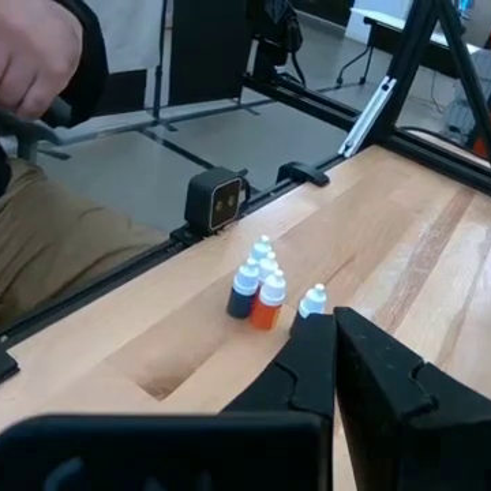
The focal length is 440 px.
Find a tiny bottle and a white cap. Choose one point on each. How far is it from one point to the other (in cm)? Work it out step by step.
Tiny bottle: pixel (243, 291), depth ~ 31.6 cm
White cap: pixel (274, 285), depth ~ 31.0 cm
Gap in the image plane ~ 2.3 cm
Depth gap = 31.6 - 31.0 = 0.6 cm
Distance = sqrt(gap in the image plane**2 + depth gap**2) = sqrt(2.3**2 + 0.6**2) = 2.4 cm
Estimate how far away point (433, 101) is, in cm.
341.1
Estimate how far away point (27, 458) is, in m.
0.036
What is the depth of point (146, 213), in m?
1.811
